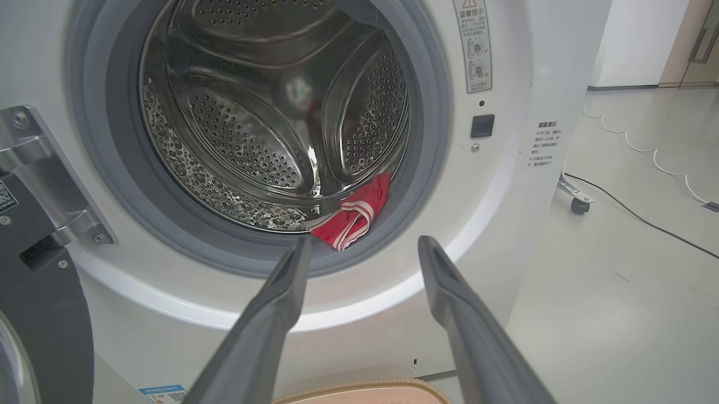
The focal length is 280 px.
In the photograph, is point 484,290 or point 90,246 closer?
point 90,246

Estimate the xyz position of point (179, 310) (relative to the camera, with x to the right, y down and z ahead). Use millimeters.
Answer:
(-222, 114, 334)

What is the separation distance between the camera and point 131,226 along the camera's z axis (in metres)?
0.284

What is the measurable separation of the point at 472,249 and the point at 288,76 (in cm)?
43.3

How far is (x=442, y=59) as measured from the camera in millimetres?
233

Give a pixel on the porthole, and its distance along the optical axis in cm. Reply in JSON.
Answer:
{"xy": [362, 249], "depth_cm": 34.5}

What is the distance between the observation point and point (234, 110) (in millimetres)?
526

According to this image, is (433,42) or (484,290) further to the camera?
(484,290)

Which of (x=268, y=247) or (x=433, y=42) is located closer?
(x=433, y=42)

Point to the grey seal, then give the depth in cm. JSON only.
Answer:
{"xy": [378, 233], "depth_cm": 33.2}

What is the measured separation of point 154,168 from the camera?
0.295 m

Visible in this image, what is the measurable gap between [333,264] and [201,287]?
16.5cm

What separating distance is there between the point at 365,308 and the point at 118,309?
31.1cm

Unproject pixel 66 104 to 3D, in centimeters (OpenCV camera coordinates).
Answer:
(-24.3, -9.5, 21.2)

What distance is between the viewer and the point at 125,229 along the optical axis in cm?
28.4

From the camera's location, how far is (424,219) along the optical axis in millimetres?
322

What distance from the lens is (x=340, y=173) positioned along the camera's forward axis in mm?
636

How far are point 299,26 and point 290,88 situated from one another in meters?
0.103

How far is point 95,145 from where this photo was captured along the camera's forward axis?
9.21 inches
